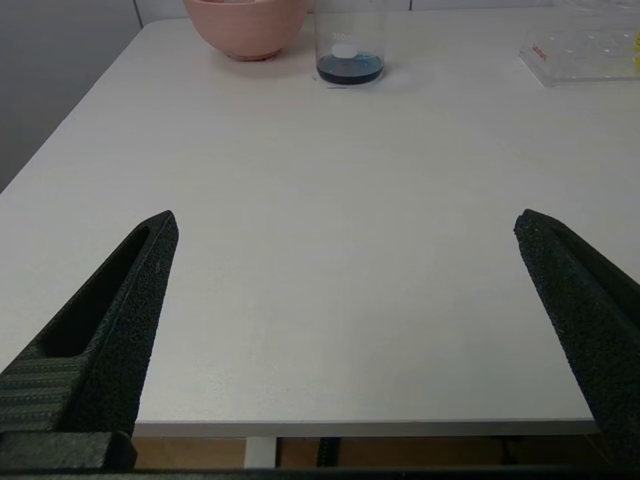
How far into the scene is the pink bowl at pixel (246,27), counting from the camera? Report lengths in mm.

The camera is 454 mm from the pink bowl at pixel (246,27).

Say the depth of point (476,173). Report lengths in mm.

I'd say 338 mm.

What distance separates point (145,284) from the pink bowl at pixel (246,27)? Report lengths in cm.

approx 43 cm

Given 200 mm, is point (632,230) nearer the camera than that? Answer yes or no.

no

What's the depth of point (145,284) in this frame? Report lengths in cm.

Approximately 10 cm.

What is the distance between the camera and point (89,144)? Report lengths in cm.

The camera is 39 cm from point (89,144).

